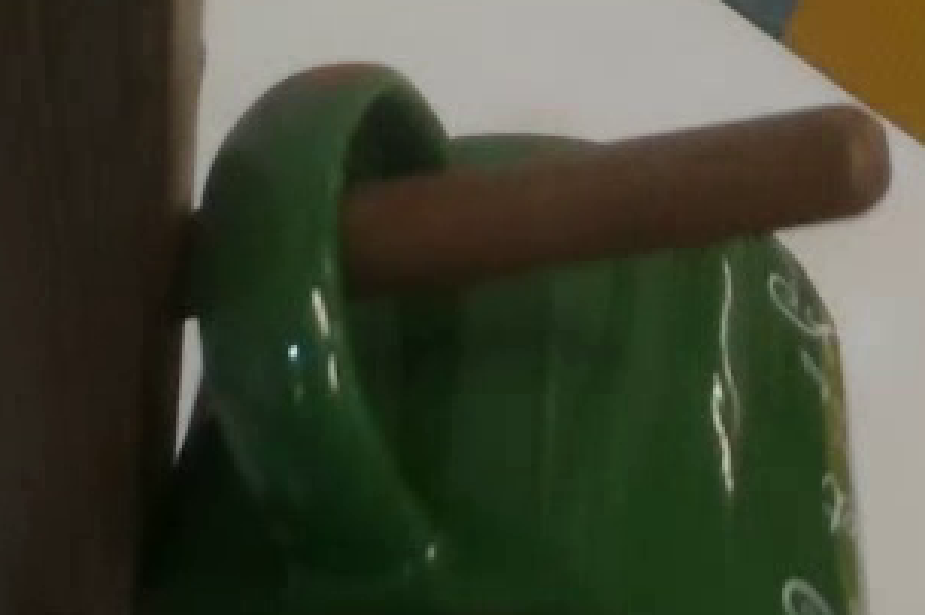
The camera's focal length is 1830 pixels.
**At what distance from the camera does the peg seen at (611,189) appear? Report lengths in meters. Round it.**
0.15m

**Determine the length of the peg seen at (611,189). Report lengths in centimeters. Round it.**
4cm

